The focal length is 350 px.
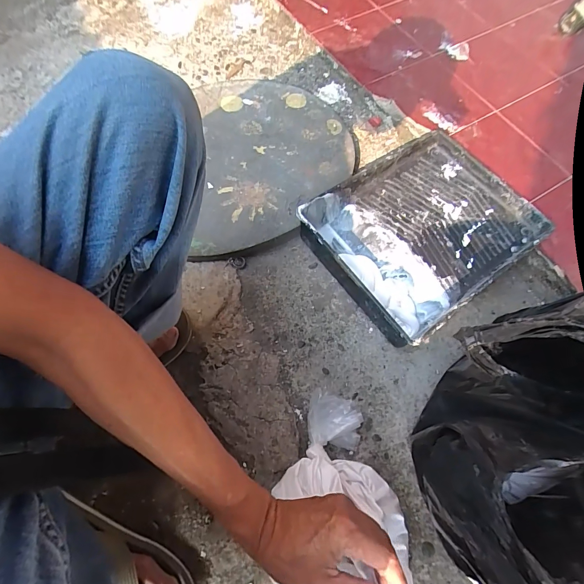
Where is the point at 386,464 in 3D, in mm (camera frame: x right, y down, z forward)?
(135, 246, 492)

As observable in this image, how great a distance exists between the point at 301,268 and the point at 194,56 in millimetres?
618

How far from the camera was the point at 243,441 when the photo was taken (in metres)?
0.485

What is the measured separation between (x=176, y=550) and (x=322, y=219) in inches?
21.48

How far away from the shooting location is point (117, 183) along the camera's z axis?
0.243m

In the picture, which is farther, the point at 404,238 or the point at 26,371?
the point at 404,238

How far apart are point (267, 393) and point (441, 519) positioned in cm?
27.4

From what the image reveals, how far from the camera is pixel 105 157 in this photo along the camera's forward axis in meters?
0.238

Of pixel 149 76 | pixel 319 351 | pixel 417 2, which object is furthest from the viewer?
pixel 417 2

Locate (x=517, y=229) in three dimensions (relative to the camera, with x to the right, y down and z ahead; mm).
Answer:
(399, -111, 613)

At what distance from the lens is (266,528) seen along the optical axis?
10.86 inches

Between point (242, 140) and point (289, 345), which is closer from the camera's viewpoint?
point (289, 345)

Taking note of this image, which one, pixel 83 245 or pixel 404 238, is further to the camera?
pixel 404 238

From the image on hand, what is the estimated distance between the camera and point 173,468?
0.851ft

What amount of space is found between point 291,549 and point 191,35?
1.029m

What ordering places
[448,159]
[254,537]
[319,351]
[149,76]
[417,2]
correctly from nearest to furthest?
1. [149,76]
2. [254,537]
3. [319,351]
4. [448,159]
5. [417,2]

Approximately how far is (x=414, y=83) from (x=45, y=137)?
0.753m

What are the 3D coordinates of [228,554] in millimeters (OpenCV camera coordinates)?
(-80, 332, 437)

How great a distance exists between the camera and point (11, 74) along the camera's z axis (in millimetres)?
766

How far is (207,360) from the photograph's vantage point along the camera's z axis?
20.76 inches

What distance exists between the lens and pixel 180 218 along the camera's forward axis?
304 millimetres

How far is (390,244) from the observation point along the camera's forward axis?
0.602m

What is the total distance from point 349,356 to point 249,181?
1.180 feet
